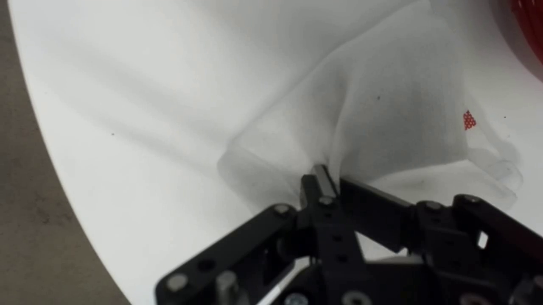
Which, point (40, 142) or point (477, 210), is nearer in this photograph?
point (477, 210)

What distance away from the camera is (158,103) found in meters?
0.192

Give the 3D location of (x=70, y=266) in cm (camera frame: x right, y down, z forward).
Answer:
(-70.7, 40.1, 109.7)

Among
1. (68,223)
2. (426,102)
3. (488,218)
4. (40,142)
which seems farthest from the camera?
(68,223)

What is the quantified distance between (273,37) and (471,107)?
12.8 cm

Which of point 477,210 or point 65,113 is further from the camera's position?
point 65,113

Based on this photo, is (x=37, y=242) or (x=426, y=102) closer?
(x=426, y=102)

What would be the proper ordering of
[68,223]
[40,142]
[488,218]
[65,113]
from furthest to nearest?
[68,223], [40,142], [65,113], [488,218]

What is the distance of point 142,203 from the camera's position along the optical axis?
8.50 inches

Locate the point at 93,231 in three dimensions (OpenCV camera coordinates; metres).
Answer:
(-0.126, 0.057, 0.222)

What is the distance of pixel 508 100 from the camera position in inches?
7.53

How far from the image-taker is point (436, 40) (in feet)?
0.516

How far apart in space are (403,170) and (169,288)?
0.441 feet

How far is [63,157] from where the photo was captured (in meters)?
0.201

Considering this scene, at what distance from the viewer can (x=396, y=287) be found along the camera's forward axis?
8.5 centimetres

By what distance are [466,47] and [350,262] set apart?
0.514 ft

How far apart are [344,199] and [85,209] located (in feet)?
0.580

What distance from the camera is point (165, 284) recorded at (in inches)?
3.34

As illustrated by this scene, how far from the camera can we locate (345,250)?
0.090m

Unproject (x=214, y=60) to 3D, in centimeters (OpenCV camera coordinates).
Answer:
(-3.3, -5.4, 18.3)

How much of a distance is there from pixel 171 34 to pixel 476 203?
0.565ft

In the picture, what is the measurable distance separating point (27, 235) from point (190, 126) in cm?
118.7

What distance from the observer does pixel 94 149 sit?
0.200 meters
